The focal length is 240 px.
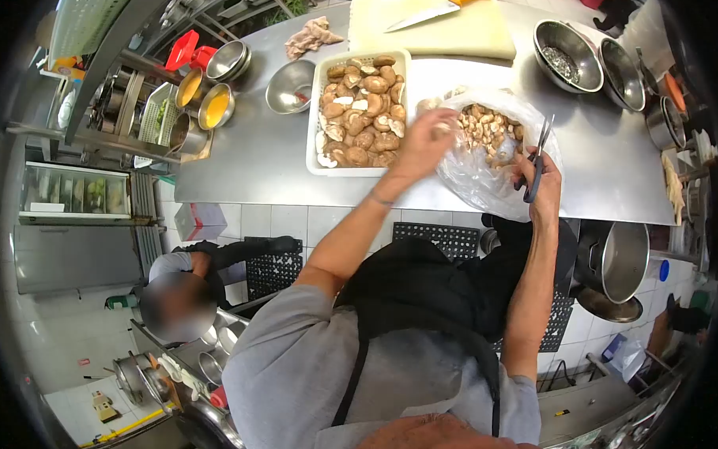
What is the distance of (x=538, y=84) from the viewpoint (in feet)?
1.419

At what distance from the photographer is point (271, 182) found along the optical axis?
675 millimetres

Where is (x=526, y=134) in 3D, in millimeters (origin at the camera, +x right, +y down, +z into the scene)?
(354, -186, 398)

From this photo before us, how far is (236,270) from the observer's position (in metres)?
1.522

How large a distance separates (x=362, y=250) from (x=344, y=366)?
231 millimetres

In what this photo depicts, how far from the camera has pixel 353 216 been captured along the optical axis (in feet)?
1.289

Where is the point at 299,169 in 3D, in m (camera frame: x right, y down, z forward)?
(-0.167, -0.153, 0.656)

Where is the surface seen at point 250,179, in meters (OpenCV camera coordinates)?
(-0.335, -0.137, 0.692)

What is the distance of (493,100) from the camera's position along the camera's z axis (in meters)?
0.399

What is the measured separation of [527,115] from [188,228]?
1834mm

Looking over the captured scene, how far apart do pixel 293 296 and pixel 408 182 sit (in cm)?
23.5

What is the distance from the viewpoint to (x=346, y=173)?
49.7cm

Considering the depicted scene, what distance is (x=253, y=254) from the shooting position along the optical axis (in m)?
1.578

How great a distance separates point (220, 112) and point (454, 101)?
0.765 meters

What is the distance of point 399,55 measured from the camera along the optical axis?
1.528 ft

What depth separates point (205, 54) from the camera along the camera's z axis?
0.619 meters
